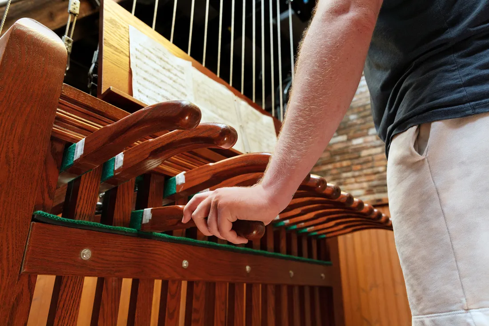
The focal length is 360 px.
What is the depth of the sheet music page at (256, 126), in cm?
196.9
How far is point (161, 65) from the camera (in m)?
1.48
